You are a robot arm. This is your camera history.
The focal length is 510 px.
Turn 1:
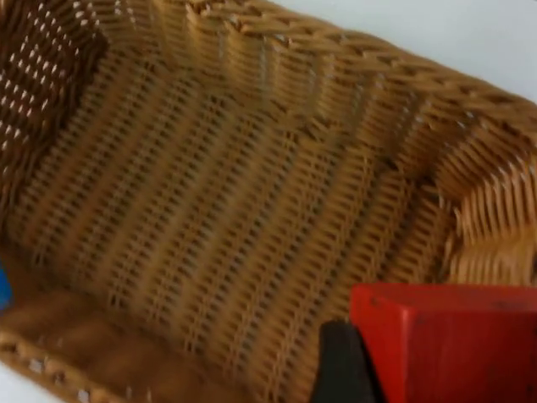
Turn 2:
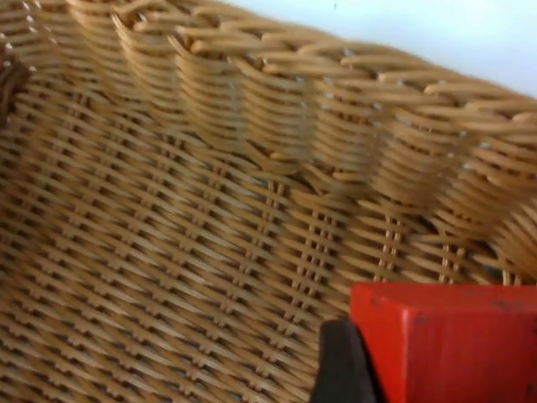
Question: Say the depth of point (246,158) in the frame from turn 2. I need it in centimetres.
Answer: 20.6 centimeters

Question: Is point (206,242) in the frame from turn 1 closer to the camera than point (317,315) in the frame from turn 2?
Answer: No

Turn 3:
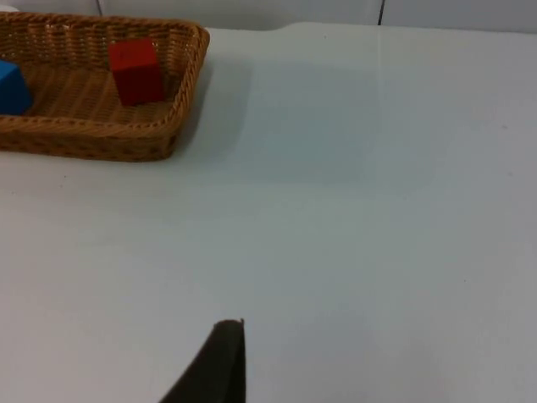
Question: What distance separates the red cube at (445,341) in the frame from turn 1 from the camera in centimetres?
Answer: 9.5 centimeters

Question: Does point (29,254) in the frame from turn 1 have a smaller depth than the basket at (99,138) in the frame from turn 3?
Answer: Yes

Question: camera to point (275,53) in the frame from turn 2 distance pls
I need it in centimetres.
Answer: 15.4 centimeters

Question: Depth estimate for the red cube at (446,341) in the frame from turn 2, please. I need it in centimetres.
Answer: 8.5 centimeters

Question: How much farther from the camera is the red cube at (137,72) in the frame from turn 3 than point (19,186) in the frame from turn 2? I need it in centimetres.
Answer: 33.7 centimeters

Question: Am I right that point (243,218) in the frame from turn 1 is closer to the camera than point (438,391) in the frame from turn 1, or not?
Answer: No

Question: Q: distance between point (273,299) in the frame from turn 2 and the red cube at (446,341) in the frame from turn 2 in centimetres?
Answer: 10.8 centimeters

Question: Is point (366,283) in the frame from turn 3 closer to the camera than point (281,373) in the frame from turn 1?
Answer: No

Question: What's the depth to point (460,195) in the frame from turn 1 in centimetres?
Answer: 25.8 centimeters

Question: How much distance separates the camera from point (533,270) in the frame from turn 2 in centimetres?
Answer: 17.0 centimeters

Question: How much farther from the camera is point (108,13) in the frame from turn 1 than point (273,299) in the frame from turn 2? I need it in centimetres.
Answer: 10.6 centimeters

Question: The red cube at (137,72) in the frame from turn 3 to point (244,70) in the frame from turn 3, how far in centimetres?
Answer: 15.1 centimeters

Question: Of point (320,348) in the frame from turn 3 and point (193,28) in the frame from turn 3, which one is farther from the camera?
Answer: Point (193,28) in the frame from turn 3

